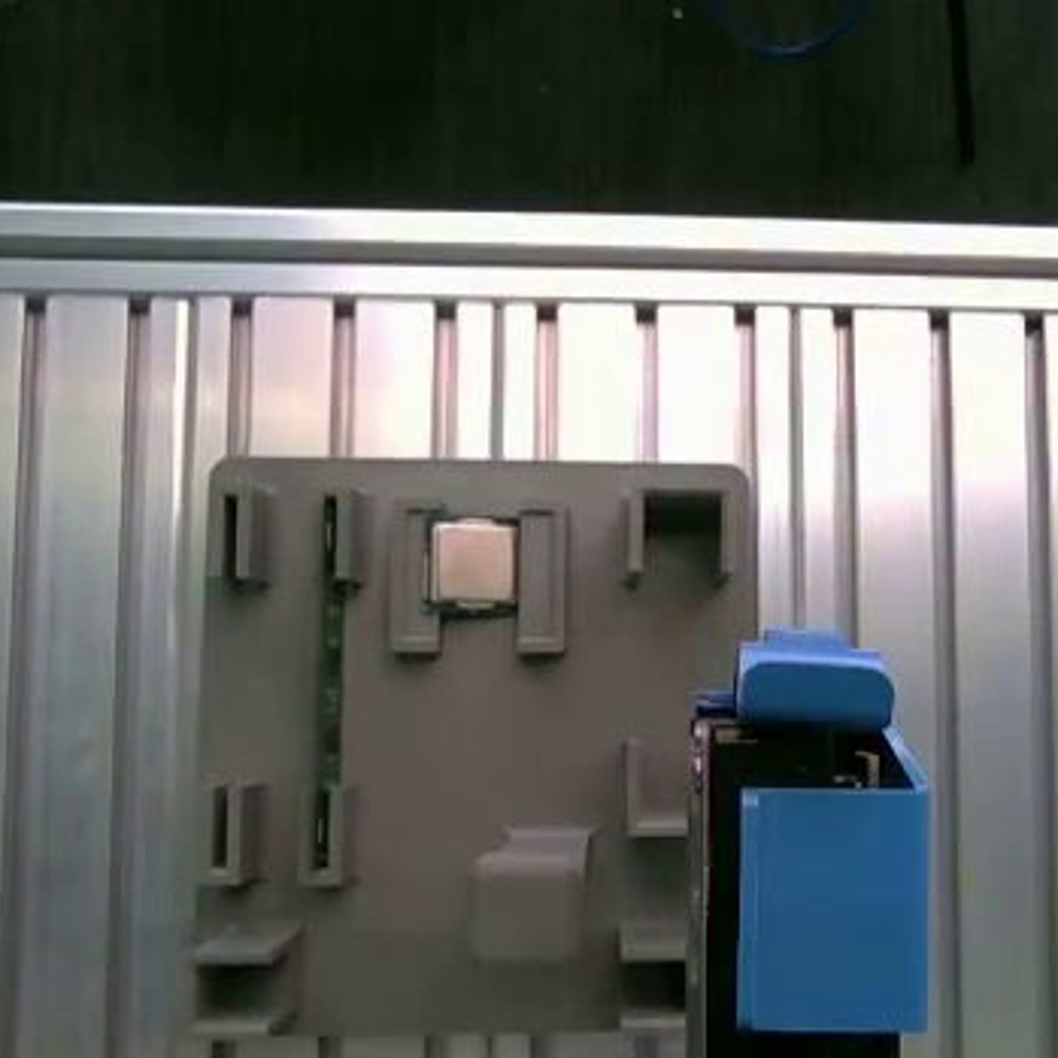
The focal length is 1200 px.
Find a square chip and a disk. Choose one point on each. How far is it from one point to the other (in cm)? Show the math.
Square chip: at (471, 565), depth ≈ 44.9 cm
Disk: at (826, 904), depth ≈ 11.9 cm
Difference in the image plane ≈ 11.1 cm
Depth difference = 44.9 − 11.9 = 33.0 cm
Straight-line distance = √(difference in the image plane² + depth difference²) = √(11.1² + 33.0²) = 34.8 cm
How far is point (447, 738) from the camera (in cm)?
45.2
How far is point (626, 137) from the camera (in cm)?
132.8
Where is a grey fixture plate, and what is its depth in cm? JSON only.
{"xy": [483, 783], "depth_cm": 45.1}
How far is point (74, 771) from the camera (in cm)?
45.0
